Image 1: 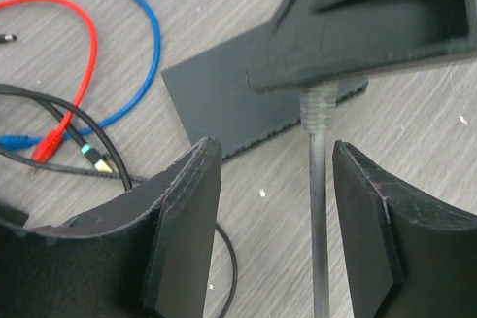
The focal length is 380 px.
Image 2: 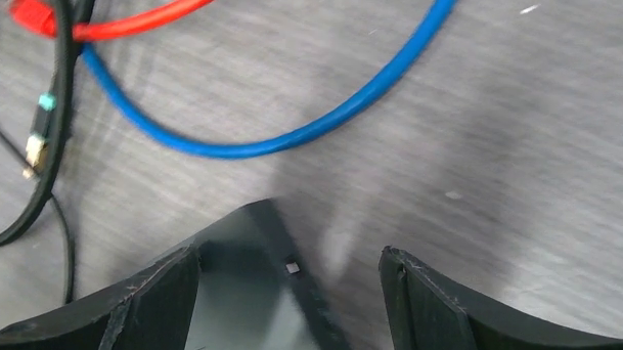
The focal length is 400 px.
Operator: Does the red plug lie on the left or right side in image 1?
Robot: Left
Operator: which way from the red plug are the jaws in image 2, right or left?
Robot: Right
